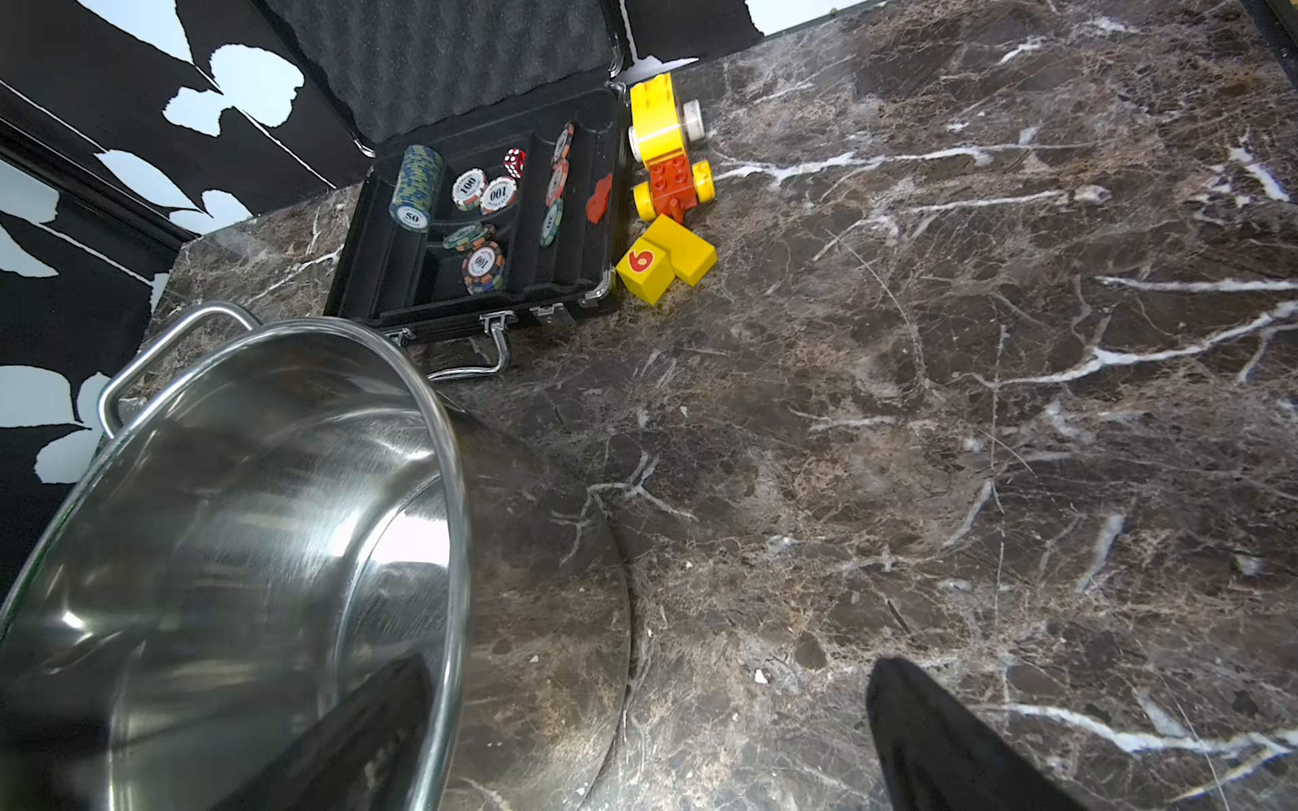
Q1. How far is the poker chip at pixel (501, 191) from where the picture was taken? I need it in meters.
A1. 0.429 meters

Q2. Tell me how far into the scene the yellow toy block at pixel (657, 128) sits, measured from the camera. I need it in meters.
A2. 0.320 meters

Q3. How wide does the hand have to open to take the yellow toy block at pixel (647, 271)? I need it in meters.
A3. 0.039 meters

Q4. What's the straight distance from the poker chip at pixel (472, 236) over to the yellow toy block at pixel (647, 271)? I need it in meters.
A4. 0.177 meters

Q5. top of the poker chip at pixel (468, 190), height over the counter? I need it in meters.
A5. 0.016 meters

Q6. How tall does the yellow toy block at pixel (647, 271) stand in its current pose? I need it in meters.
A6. 0.030 meters

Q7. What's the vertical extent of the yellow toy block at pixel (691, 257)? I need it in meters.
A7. 0.017 meters

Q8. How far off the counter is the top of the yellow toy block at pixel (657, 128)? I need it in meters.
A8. 0.070 meters

